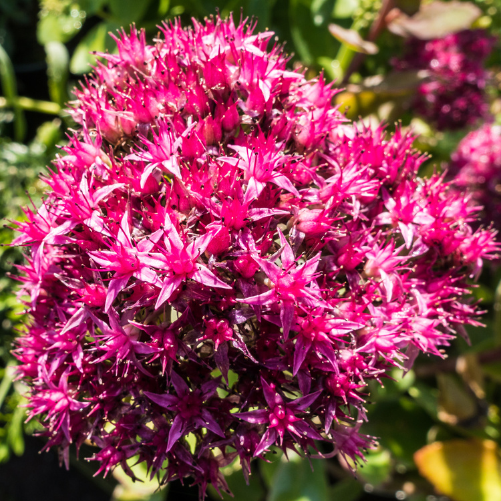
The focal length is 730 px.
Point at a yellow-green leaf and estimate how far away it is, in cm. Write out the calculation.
Location: (353, 39)
Edge pixels: (328, 27), (377, 52)
Size in pixels = sqrt((377 - 328)^2 + (52 - 27)^2) = 55 px
Real size ≈ 1.2 cm
Depth = focal length * real size / size in pixels = 730 * 1.2 / 55 = 15.9 cm
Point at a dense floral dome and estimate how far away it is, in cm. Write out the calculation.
Location: (451, 77)
Edge pixels: (449, 128), (451, 33)
Size in pixels = sqrt((451 - 449)^2 + (128 - 33)^2) = 95 px
Real size ≈ 2.3 cm
Depth = focal length * real size / size in pixels = 730 * 2.3 / 95 = 17.7 cm
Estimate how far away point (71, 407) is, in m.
0.122
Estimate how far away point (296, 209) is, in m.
0.118
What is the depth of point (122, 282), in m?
0.112
